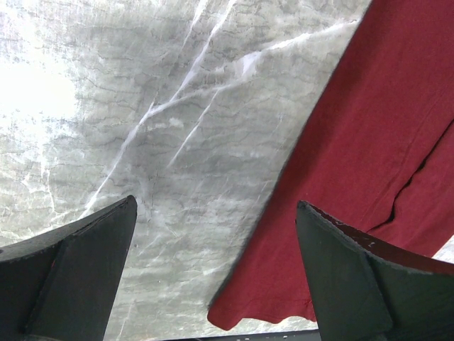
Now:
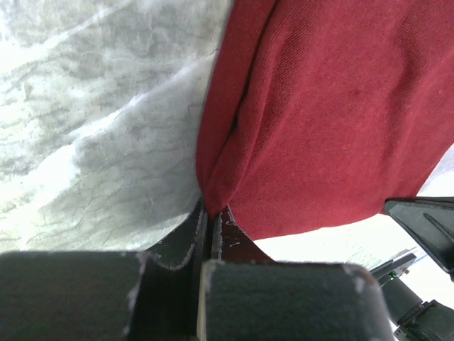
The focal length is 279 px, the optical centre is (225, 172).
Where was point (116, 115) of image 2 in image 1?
[289, 42]
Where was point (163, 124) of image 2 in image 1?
[310, 60]
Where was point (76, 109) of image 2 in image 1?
[273, 29]
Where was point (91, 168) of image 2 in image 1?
[261, 74]
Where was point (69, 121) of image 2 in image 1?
[266, 36]
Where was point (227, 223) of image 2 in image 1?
on the gripper
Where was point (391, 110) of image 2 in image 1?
out of view
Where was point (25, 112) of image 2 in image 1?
[250, 21]
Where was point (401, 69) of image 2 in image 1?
out of view
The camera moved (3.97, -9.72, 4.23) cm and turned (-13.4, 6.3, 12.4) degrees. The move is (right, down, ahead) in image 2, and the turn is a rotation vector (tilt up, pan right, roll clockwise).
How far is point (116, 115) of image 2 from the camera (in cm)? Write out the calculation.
Match in image 1: (289, 42)
Lens distortion: small
With the camera's turn undone = (289, 42) rotated by (13.4, -6.3, -12.4) degrees = (224, -55)
Parallax in y = -55 - 115 = -170 px
Pixels from centre = -55 - 172 = -227 px
Depth = (focal length * move down - pixels from centre * move ahead) / parallax = (279 * (-9.72) - (-227) * 4.23) / (-170) = (-2711.88 - (-960.21)) / (-170) = -1751.67 / (-170) = 10.3 cm
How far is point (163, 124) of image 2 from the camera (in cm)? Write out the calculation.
Match in image 1: (310, 60)
Lens distortion: small
With the camera's turn undone = (310, 60) rotated by (13.4, -6.3, -12.4) degrees = (251, -36)
Parallax in y = -36 - 124 = -160 px
Pixels from centre = -36 - 172 = -208 px
Depth = (focal length * move down - pixels from centre * move ahead) / parallax = (279 * (-9.72) - (-208) * 4.23) / (-160) = (-2711.88 - (-879.84)) / (-160) = -1832.04 / (-160) = 11.5 cm
